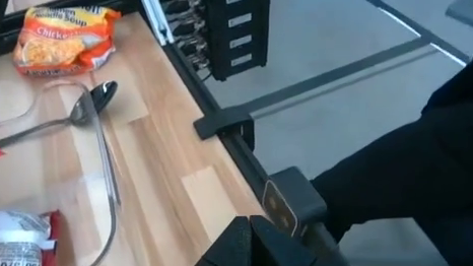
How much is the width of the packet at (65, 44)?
11.9 cm.
